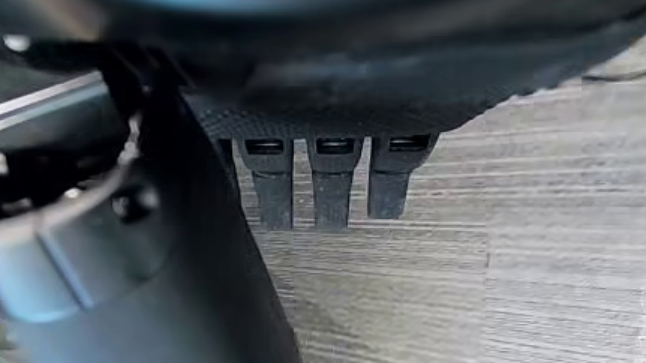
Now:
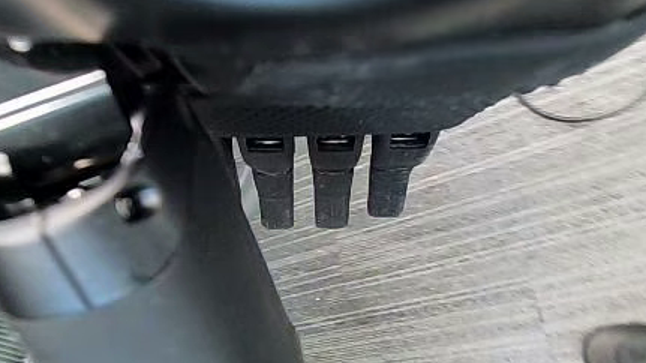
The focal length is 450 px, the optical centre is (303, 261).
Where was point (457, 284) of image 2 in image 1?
[425, 215]
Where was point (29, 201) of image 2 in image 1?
on the gripper
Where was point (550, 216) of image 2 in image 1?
[530, 168]
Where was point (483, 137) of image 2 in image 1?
hidden
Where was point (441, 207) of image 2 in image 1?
hidden
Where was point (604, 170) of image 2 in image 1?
[598, 133]
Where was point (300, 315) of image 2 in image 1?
hidden
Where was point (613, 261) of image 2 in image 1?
[571, 226]
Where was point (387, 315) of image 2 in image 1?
[355, 227]
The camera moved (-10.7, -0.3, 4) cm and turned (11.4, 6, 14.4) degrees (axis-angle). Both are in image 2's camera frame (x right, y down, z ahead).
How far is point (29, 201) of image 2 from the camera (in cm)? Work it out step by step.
Same point in image 1: it moves with the camera, so can't triangulate
Depth ~ 5.0 cm
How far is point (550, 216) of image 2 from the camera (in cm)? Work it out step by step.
Same point in image 1: (530, 168)
Lens distortion: small
With the camera's turn undone = (530, 168) rotated by (-11.4, -6, -14.4) degrees = (451, 216)
Disparity in x = 451 - 550 = -99 px
Pixels from centre = 451 - 303 = 148 px
Depth = (focal length * move right - pixels from centre * move ahead) / disparity = (450 * (-10.7) - 148 * 4) / (-99) = (-4815 - 592) / (-99) = -5407 / (-99) = 54.6 cm
